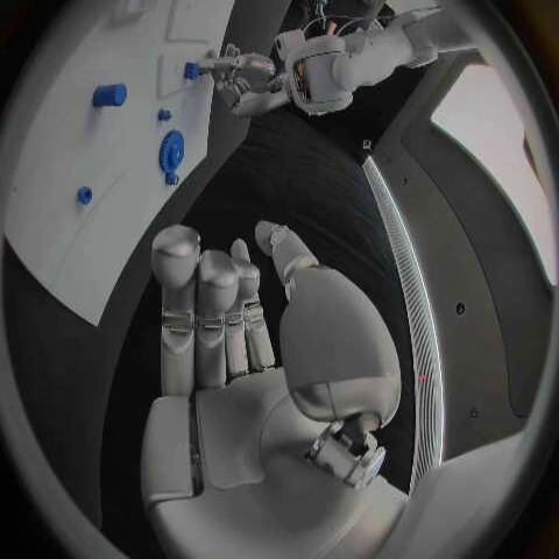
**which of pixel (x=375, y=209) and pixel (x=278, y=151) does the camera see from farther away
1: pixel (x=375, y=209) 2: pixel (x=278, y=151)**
1

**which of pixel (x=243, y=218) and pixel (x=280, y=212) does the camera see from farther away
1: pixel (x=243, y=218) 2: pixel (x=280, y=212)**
2

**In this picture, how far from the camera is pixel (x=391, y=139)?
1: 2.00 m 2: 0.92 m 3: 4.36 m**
1

